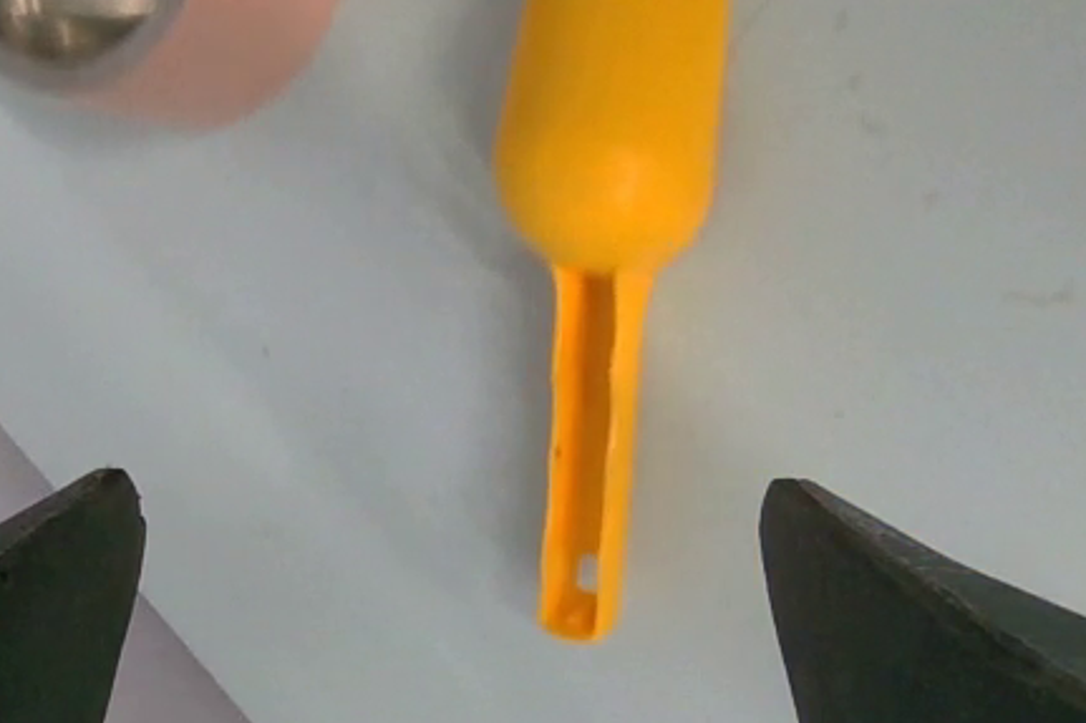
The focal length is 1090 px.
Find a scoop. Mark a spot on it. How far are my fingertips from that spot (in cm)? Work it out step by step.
Where the fingertips would meet: at (440, 499), depth ≈ 14.9 cm
Scoop: at (618, 66), depth ≈ 27.1 cm
Forward = object depth - fingertip depth = 27.1 - 14.9 = 12.2 cm
Right of the fingertips ≈ 4.2 cm
Down from the fingertips ≈ -9.4 cm
Distance = √(forward² + right² + down²) = √(12.2² + 4.2² + (-9.4)²) = 16.0 cm
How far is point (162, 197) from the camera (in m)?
0.40
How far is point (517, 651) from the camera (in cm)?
37.9
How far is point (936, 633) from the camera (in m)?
0.10
